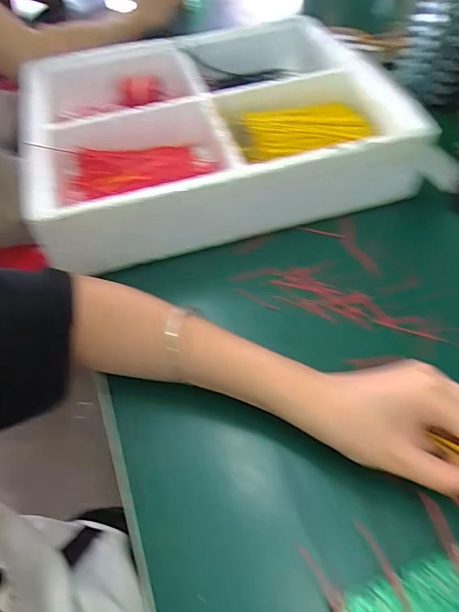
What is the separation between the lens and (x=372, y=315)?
1.220ft

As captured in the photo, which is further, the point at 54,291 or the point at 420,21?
the point at 420,21

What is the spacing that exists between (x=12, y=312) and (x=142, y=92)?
42.5 centimetres

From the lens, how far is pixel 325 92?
19.75 inches

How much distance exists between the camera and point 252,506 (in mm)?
298

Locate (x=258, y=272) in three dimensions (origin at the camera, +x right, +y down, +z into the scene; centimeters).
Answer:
(2.8, -3.2, 41.0)

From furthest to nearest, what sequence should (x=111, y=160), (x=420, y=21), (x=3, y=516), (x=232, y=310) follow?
(x=420, y=21), (x=111, y=160), (x=232, y=310), (x=3, y=516)

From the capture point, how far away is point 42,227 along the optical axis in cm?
36.6

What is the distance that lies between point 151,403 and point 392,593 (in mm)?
200

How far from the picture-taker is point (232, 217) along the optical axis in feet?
1.35

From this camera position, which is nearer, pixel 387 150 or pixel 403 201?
pixel 387 150

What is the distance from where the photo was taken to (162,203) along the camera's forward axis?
1.227 feet

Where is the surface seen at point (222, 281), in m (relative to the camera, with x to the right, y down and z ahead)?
(-0.006, -0.024, 0.408)

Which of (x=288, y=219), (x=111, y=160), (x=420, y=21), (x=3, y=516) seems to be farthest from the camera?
(x=420, y=21)

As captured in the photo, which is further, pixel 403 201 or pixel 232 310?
pixel 403 201

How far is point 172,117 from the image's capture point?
1.531ft

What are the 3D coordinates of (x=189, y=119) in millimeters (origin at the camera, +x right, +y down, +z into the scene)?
(-43, -204, 469)

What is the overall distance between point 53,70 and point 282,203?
1.189 feet

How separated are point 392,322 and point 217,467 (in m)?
0.19

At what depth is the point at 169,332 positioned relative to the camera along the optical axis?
30.6 cm

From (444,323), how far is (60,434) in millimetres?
1054

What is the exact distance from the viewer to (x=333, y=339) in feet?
1.19

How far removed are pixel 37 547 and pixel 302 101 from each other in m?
0.51
